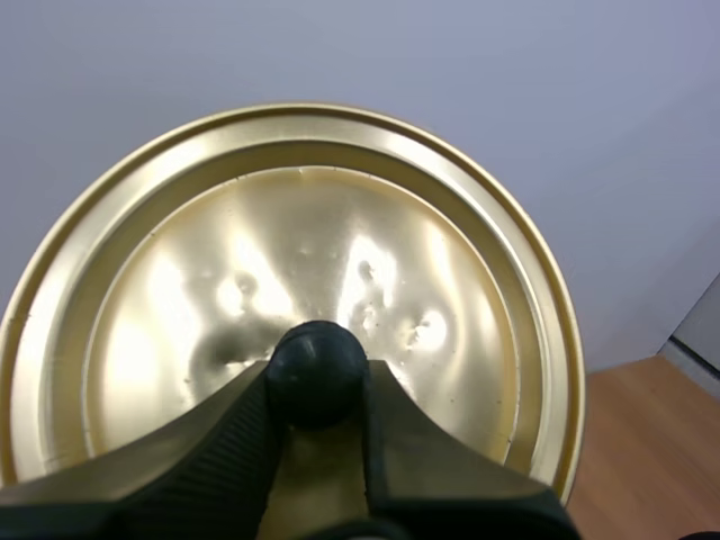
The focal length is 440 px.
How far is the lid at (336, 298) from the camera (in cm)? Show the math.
Physical size ≈ 16.1 cm
Endpoints: (16, 289), (571, 305)
Size in the image = √((571 − 16)² + (305 − 289)²) = 555 px
Distance from the camera = focal length × physical size ÷ size in the image = 440 × 16.1 ÷ 555 = 12.8 cm
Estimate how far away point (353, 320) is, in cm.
13.9
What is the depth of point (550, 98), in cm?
31.7
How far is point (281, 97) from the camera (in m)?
0.233
